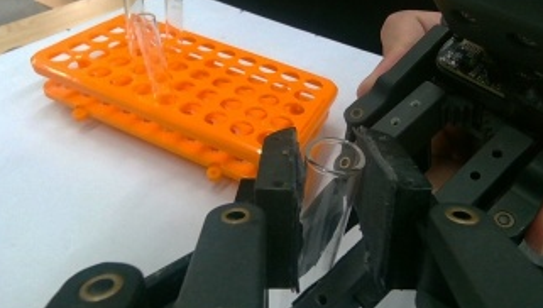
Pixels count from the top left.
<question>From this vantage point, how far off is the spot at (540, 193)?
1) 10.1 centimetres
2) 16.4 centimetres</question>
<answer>1)</answer>
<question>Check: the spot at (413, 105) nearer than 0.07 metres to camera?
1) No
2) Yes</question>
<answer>1)</answer>
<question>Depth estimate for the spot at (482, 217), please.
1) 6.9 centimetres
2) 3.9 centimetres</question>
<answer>1)</answer>
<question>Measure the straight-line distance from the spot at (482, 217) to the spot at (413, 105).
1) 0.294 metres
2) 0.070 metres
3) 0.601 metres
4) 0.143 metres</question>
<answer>2)</answer>
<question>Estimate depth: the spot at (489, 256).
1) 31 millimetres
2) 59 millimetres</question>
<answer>2)</answer>
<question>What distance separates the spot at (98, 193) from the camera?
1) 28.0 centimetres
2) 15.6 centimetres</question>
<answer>1)</answer>
